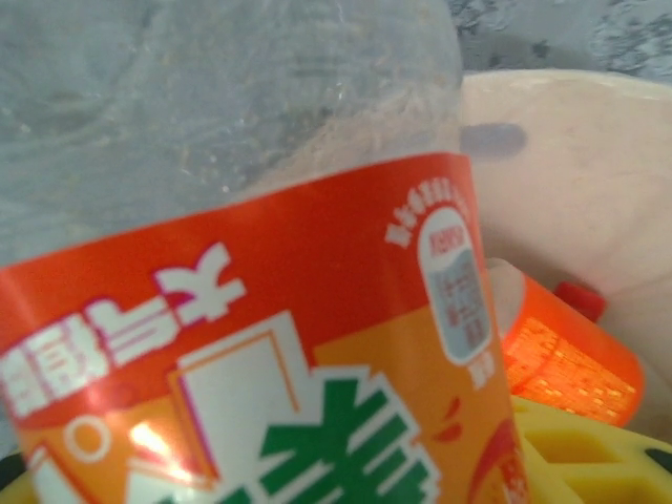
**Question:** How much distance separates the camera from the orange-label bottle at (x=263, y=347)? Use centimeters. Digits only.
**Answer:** 4.3

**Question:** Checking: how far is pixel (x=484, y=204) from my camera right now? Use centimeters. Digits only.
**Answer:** 23.8

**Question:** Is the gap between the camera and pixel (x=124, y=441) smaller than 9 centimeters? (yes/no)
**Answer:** Yes

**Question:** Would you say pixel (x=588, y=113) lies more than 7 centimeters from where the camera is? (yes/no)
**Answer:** Yes

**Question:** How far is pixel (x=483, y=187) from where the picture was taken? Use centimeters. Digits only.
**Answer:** 22.6

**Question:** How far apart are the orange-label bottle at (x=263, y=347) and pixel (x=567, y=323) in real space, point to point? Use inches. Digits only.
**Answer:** 7.2

